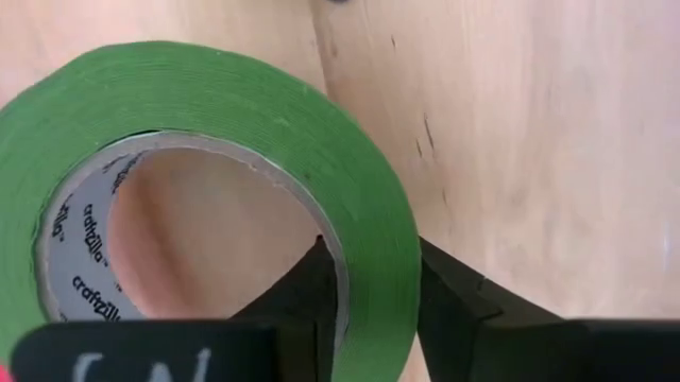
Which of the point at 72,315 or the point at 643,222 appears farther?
the point at 643,222

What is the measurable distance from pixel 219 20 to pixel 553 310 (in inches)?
6.41

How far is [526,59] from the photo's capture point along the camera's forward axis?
111 mm

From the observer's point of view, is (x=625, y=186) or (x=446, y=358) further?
(x=625, y=186)

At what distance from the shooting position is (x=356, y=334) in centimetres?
8.7

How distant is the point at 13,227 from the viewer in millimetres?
81

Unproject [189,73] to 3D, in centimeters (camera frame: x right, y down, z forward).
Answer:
(-3.3, -2.6, 7.4)

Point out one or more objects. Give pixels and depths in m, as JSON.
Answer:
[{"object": "green tape roll", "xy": [224, 192], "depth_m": 0.128}]

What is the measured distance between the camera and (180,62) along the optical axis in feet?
0.24

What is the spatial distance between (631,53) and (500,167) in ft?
0.17

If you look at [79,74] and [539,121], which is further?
[539,121]

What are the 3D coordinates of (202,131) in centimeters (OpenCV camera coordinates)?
(-3.1, -1.4, 7.7)

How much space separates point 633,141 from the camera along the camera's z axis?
0.383 feet

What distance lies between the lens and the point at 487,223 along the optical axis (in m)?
0.13

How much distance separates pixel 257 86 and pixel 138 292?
0.11 metres

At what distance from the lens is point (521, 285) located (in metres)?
0.13

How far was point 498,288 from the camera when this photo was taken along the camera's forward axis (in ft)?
0.23

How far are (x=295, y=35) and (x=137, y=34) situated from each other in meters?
0.05
